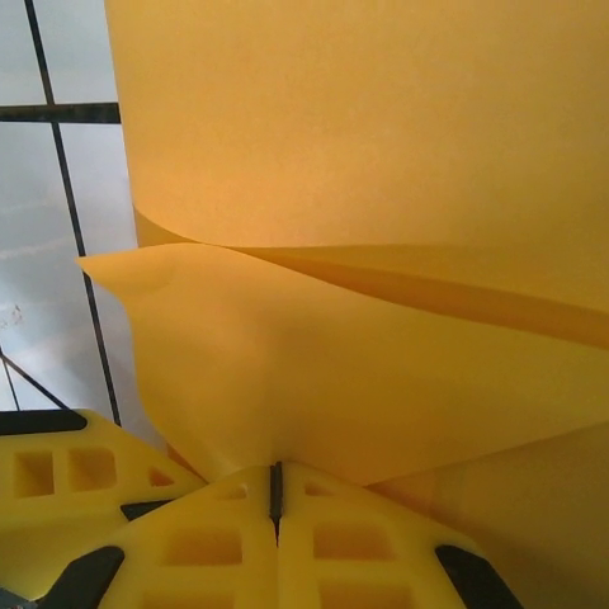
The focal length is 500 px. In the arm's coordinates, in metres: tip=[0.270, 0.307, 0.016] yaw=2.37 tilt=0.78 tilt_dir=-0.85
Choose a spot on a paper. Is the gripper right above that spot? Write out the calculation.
Paper: at (368, 141)
Going straight down, the gripper lands at: (295, 480)
Gap right in the picture ≈ 0.014 m
Gap up in the picture ≈ 0.063 m
Picture right, in the arm's axes = (cos(yaw), sin(yaw)) = (cos(2.37), sin(2.37)) = (-0.717, 0.697)
Picture up, in the arm's axes = (-sin(yaw), cos(yaw)) = (-0.697, -0.717)
Move = gap right × picture right + gap up × picture up = 0.014 × (-0.717, 0.697) + 0.063 × (-0.697, -0.717) = (-0.054, -0.035) m
New position = tip + move = (0.270, 0.307) + (-0.054, -0.035) = (0.216, 0.272) m
Length of the move = √((-0.054)² + (-0.035)²) = 0.064 m
Lined up (within 0.02 m)? 0.064 ≥ 0.02, so no
